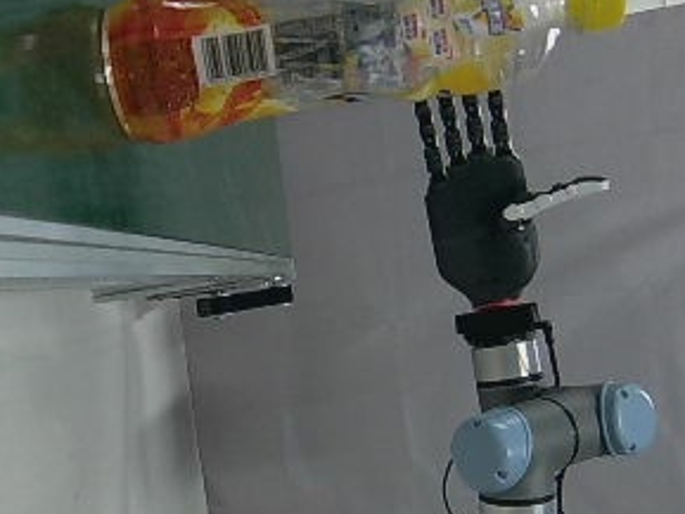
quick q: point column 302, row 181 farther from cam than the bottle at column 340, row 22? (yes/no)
yes
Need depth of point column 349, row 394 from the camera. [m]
1.55m
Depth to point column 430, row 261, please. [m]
1.55m
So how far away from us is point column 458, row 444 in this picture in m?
1.07m
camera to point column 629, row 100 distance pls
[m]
1.54m
